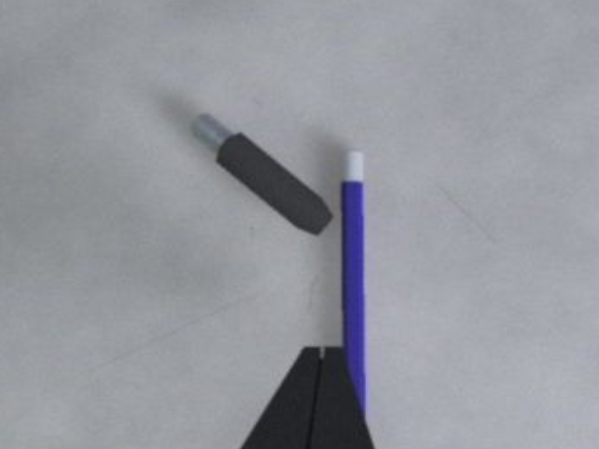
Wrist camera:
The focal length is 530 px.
Q: Distance of the pencil seen at <352, 270> from the lens? Use centimetres.
A: About 17.4 cm.
Q: Guess how far the surface at <269, 103> is from the lens. Use centimetres.
A: About 18.6 cm.
Q: In this picture, how far from the camera is the plug seen at <263, 174>? Use centimetres.
A: About 17.2 cm.
Q: The surface at <443, 435> is how far from the camera? Use centimetres.
A: About 17.6 cm.
Q: Need depth of the surface at <476, 270> from the camera. Use centimetres.
A: About 17.7 cm.
Q: For the log: distance between the plug seen at <263, 174> and the surface at <274, 223>? Use centimetres.
A: About 2.0 cm.
